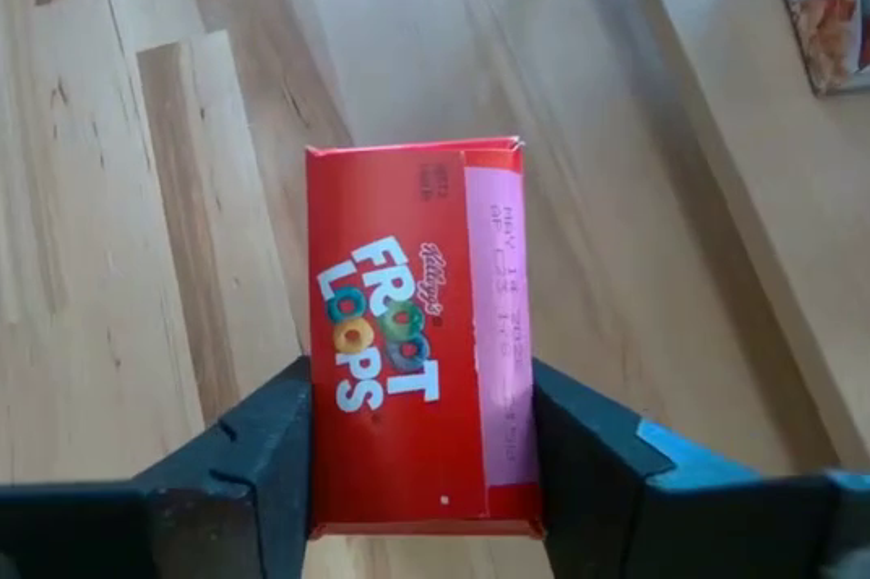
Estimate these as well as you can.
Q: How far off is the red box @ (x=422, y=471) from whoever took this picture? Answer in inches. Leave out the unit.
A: 3.3
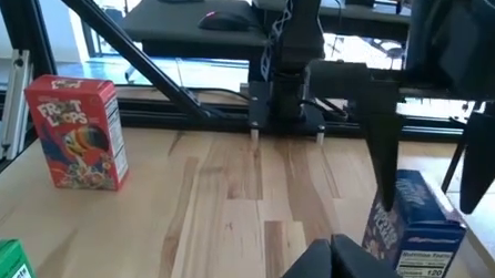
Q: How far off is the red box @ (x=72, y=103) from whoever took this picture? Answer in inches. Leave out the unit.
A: 14.3
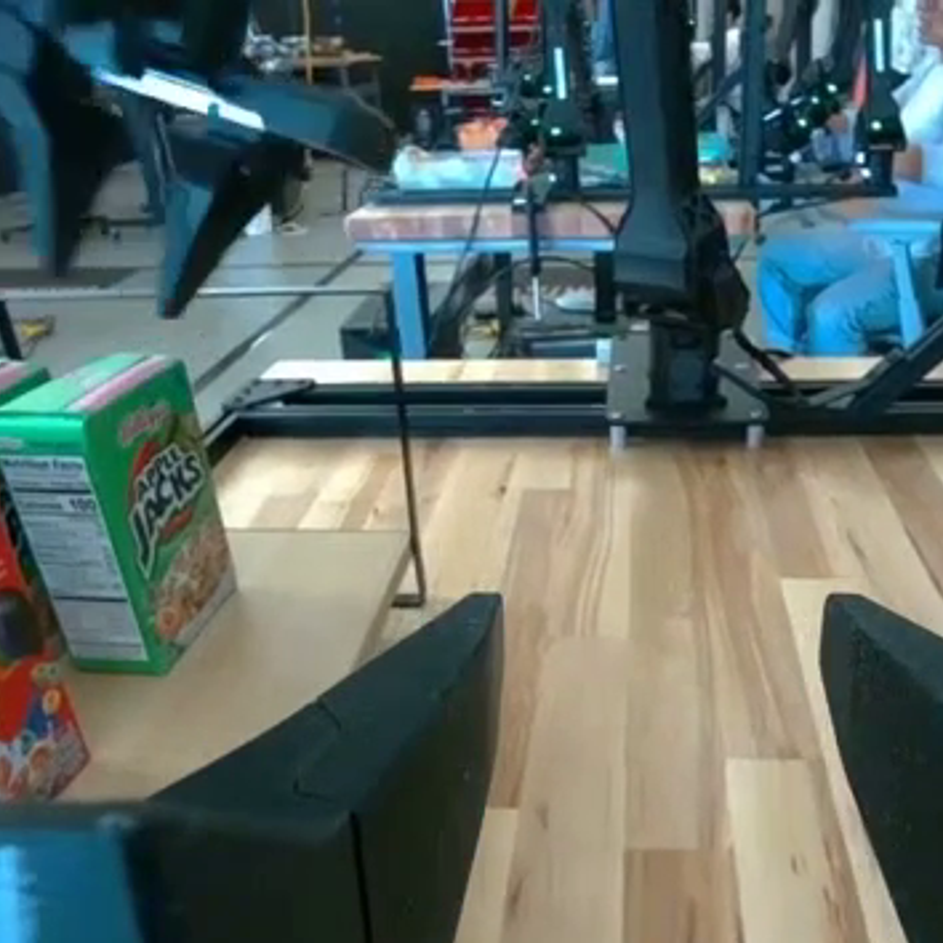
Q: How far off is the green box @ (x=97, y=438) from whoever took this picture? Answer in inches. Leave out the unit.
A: 13.0
